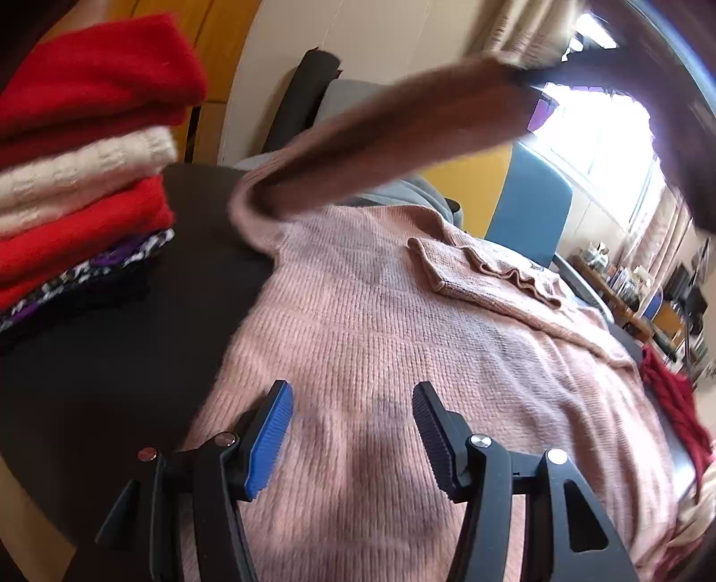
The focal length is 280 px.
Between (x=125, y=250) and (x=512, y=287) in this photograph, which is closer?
(x=125, y=250)

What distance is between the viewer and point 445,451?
74 millimetres

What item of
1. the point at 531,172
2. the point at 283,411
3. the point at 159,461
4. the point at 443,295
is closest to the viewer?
the point at 159,461

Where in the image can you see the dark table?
(112, 358)

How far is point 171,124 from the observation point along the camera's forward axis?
4.33 inches

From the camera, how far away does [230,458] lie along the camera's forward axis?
68 millimetres

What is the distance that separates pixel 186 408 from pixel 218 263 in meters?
0.136

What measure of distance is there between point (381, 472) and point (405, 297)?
150mm

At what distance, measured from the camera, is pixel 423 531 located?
8.2cm

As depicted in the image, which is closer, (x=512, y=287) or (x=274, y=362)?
(x=274, y=362)

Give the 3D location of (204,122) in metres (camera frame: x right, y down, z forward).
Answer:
(-0.642, -0.820, 0.867)

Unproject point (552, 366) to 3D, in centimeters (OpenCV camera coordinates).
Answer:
(18.0, 5.0, 19.6)

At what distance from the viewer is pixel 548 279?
14.07 inches

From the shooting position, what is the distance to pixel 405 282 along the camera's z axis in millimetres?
244

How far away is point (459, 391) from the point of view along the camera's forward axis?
0.154 m

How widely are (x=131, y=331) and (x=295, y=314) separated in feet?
0.357

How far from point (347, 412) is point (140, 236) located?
168 mm

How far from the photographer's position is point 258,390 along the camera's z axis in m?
0.118
